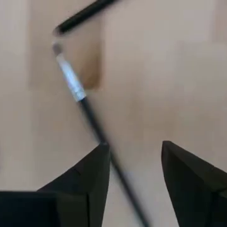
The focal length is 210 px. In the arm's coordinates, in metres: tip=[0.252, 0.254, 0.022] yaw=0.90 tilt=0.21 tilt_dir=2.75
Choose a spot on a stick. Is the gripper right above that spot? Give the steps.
Stick: at (91, 123)
Where the gripper would land: (132, 135)
Error right in the image: about -0.027 m
Error up in the image: about 0.009 m
Image right, in the arm's axes = (cos(yaw), sin(yaw)) = (cos(0.90), sin(0.90)) = (0.622, 0.783)
Image up, in the arm's axes = (-sin(yaw), cos(yaw)) = (-0.783, 0.622)
Move = error right * image right + error up * image up = -0.027 * (0.622, 0.783) + 0.009 * (-0.783, 0.622) = (-0.024, -0.016) m
Target = tip + move = (0.252, 0.254) + (-0.024, -0.016) = (0.228, 0.238) m
Length of the move = sqrt((-0.024)^2 + (-0.016)^2) = 0.029 m
Lined up (within 0.02 m)? 0.029 >= 0.02, so no
